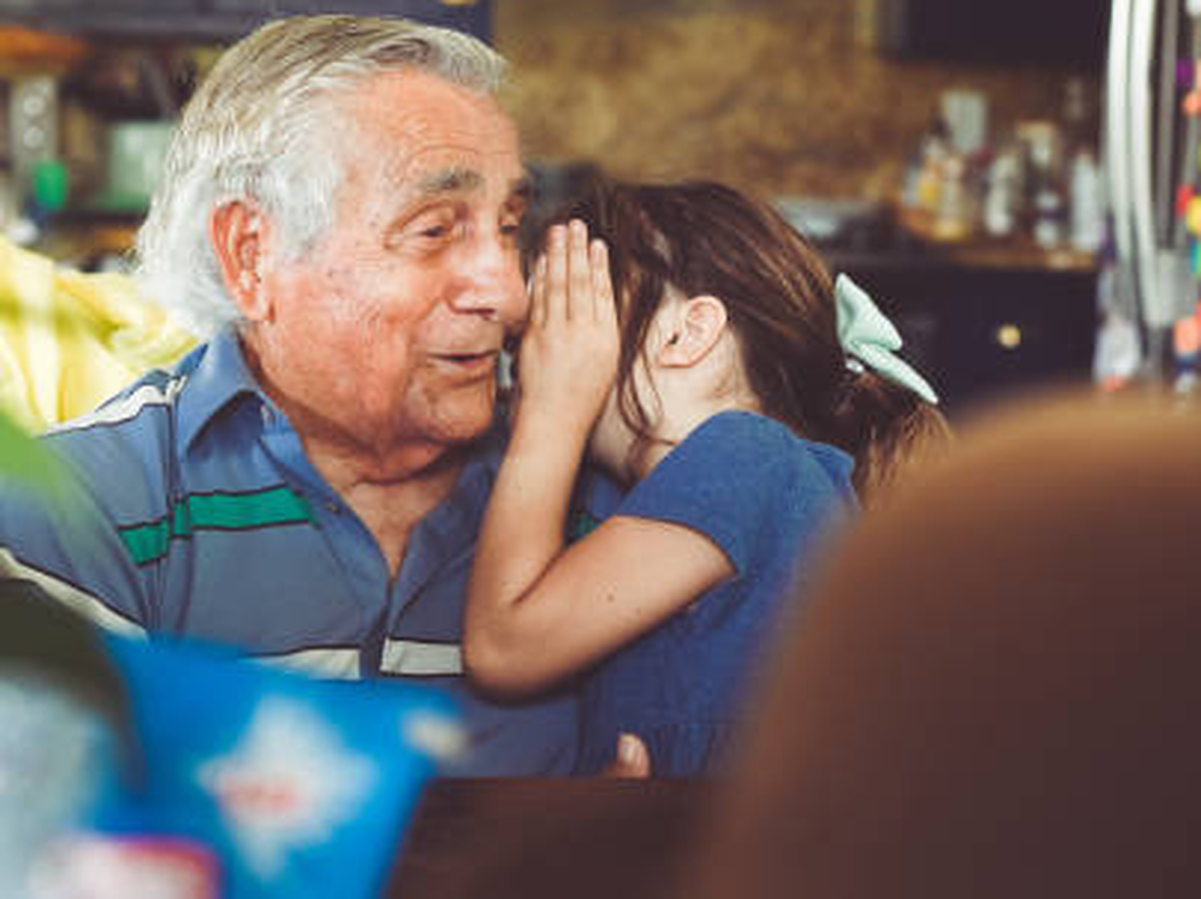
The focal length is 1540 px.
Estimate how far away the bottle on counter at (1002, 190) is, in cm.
465.2
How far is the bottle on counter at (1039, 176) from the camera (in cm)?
479.3
